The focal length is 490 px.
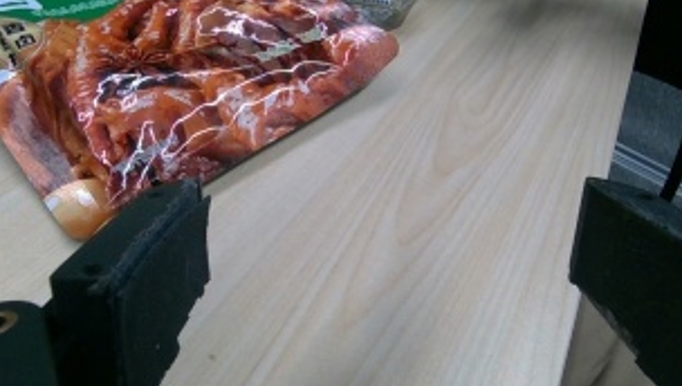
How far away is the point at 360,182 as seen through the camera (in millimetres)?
199

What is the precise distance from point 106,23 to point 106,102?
0.164 feet

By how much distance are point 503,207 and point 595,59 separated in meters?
0.160

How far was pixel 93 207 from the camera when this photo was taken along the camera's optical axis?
165 millimetres

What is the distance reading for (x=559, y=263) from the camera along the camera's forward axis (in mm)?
192

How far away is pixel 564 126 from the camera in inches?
9.79

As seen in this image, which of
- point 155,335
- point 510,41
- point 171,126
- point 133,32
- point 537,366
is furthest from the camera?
point 510,41

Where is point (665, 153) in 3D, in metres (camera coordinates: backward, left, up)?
(-1.284, -0.872, 0.106)

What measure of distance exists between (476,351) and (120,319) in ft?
0.418

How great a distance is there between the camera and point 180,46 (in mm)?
205

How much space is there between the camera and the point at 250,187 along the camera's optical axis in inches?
7.38

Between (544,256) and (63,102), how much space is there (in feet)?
0.627

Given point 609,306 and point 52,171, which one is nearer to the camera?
point 609,306

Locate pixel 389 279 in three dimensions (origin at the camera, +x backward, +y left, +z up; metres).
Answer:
(-0.173, -0.017, -0.030)

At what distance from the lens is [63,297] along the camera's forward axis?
0.212 ft

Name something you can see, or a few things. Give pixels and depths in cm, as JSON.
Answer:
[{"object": "meat pouch", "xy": [176, 75], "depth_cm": 19.2}]

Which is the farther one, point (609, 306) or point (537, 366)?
point (537, 366)

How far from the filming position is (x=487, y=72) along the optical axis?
268mm
